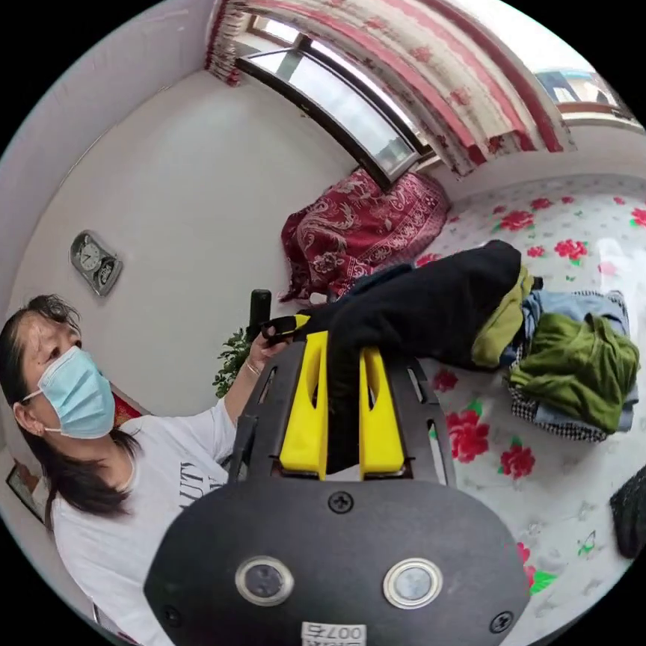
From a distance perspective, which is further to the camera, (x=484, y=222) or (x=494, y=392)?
(x=484, y=222)

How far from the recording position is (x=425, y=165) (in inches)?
44.21

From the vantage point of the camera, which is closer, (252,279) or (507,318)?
(507,318)

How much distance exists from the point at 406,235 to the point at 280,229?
0.84 metres

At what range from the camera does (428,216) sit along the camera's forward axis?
3.812ft

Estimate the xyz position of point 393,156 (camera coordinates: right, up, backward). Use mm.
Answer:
(461, 1148, -1137)

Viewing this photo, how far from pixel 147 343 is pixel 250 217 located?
1086mm

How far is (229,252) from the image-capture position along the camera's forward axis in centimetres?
128.6

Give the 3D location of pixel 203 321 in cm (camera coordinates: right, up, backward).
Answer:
(-77.8, 1.8, -125.0)

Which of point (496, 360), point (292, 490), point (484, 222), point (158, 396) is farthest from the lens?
point (158, 396)

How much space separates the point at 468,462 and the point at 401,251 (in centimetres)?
106.9

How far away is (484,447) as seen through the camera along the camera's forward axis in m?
0.35

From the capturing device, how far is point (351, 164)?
1.52m

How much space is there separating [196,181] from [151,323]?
1.01 metres

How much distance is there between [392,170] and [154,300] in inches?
68.25

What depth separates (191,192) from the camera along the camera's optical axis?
1139mm

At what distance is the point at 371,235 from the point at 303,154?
1.00 metres

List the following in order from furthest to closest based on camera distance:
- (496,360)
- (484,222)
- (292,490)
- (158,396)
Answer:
(158,396) → (484,222) → (496,360) → (292,490)

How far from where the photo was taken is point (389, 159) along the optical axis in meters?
1.12

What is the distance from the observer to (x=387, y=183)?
3.662 ft

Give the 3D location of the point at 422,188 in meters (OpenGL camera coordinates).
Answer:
(0.662, 0.934, -1.174)

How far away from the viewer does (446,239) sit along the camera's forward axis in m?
1.04
